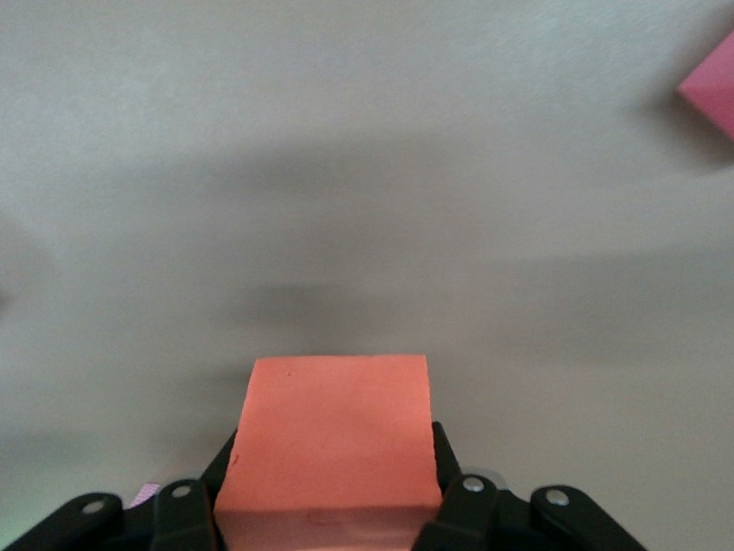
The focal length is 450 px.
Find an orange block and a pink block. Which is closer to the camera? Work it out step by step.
Orange block: pixel (333, 467), depth ≈ 12.7 cm
Pink block: pixel (707, 86), depth ≈ 21.1 cm
Depths: 12.7 < 21.1
Answer: orange block
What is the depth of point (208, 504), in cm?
10.7
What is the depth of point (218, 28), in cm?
25.7
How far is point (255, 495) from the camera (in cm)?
11.8
